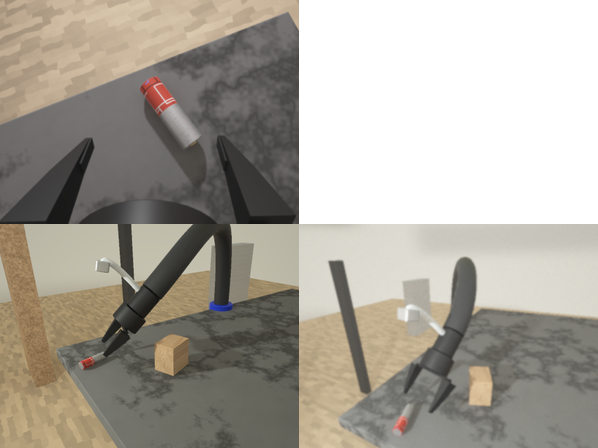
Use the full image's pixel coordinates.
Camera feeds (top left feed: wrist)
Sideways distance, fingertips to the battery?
I'd say 1.2 cm to the right.
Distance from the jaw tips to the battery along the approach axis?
Around 3.5 cm to go.
